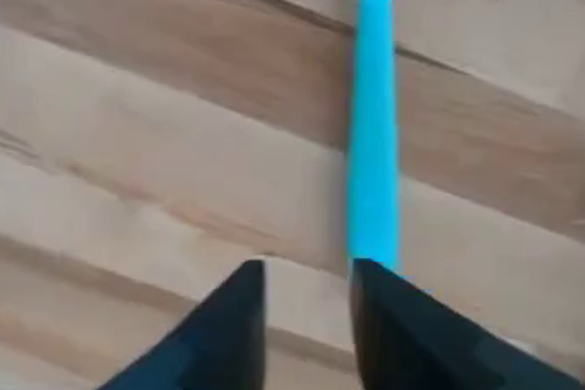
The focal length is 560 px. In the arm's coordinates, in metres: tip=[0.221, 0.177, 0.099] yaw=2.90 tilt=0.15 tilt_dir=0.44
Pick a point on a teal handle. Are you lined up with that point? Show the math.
Teal handle: pixel (375, 141)
Going straight down, the gripper lands at: (323, 107)
Error right in the image ~ 0.020 m
Error up in the image ~ -0.010 m
Image right, in the arm's axes = (cos(yaw), sin(yaw)) = (cos(2.90), sin(2.90)) = (-0.971, 0.239)
Image up, in the arm's axes = (-sin(yaw), cos(yaw)) = (-0.239, -0.971)
Move = error right * image right + error up * image up = 0.020 * (-0.971, 0.239) + (-0.010) * (-0.239, -0.971) = (-0.017, 0.014) m
New position = tip + move = (0.221, 0.177) + (-0.017, 0.014) = (0.204, 0.191) m
Length of the move = sqrt((-0.017)**2 + 0.014**2) = 0.022 m
Lined up (within 0.02 m)? 0.022 >= 0.02, so no
